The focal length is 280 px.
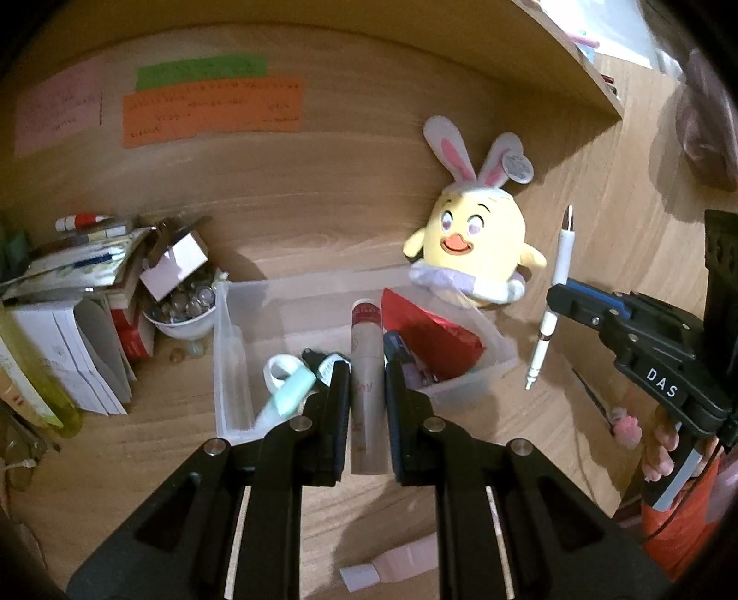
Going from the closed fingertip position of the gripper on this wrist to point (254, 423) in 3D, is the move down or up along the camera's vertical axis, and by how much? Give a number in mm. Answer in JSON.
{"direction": "down", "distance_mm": 72}

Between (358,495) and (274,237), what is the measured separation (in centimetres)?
30.8

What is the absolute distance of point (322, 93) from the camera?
261 millimetres

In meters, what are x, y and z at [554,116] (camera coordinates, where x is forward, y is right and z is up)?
(0.282, 0.270, 0.265)

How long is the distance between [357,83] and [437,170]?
18.7cm

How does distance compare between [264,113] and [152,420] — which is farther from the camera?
[264,113]

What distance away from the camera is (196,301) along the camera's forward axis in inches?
9.74

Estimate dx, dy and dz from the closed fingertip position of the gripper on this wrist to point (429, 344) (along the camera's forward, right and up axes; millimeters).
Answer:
(172, 66, -16)

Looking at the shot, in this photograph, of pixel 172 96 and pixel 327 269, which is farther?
pixel 327 269

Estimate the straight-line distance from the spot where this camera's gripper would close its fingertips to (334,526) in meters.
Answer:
0.147

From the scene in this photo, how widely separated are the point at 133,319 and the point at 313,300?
20.1cm

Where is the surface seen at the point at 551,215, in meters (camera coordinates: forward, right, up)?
(0.341, 0.269, 0.122)

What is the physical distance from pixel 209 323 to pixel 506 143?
466 mm

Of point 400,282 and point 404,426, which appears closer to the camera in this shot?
point 404,426

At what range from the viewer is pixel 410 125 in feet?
1.094

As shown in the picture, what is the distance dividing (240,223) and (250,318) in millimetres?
120

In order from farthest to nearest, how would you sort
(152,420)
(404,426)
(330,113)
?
(330,113), (152,420), (404,426)

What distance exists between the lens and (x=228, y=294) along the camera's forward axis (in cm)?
25.5

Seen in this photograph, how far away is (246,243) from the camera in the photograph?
334 mm

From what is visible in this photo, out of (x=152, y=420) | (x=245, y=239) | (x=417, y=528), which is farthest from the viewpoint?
(x=245, y=239)

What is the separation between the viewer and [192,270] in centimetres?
24.2

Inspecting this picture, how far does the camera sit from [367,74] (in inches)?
10.41

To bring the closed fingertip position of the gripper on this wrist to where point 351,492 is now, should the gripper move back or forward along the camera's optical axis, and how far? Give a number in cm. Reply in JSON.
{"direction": "forward", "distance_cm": 6.0}

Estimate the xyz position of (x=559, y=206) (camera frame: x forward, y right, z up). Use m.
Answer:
(0.325, 0.274, 0.132)

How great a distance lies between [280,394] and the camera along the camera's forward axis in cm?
21.6

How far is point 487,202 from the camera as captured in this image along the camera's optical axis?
13.18 inches

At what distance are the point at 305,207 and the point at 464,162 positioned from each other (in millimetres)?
231
